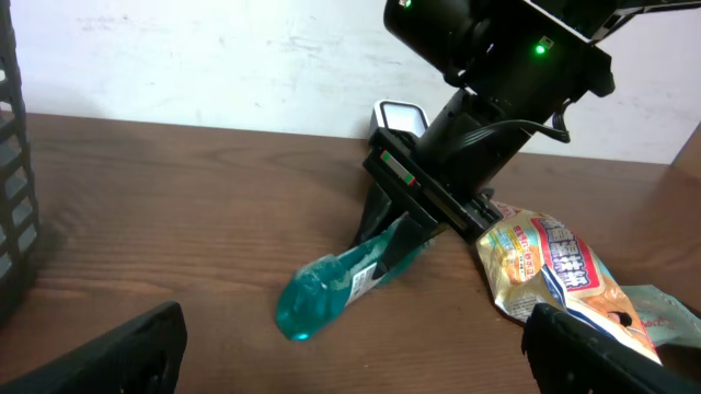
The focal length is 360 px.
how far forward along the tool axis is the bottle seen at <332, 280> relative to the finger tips 13.9 cm
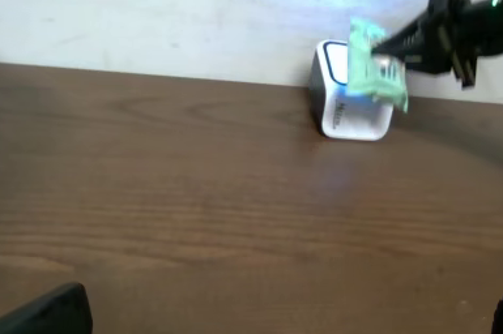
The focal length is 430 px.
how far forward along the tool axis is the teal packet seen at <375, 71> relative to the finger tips 39.1 cm
